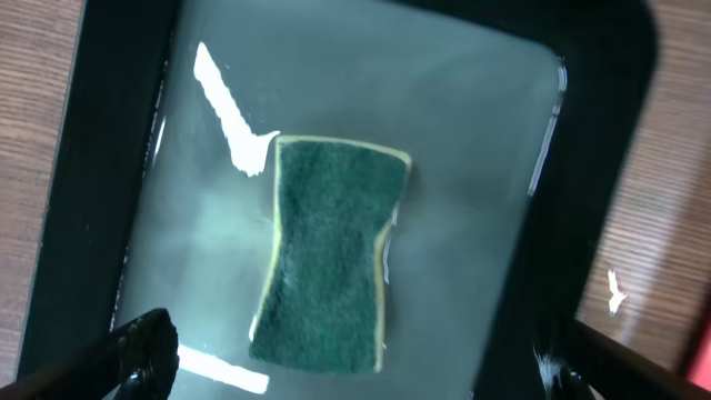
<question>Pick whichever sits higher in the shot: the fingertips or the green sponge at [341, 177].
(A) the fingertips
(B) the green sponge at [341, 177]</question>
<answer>B</answer>
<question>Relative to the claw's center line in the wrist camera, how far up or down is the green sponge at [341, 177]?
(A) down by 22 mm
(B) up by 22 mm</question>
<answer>B</answer>
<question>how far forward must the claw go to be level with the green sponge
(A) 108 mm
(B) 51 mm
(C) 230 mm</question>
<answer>B</answer>
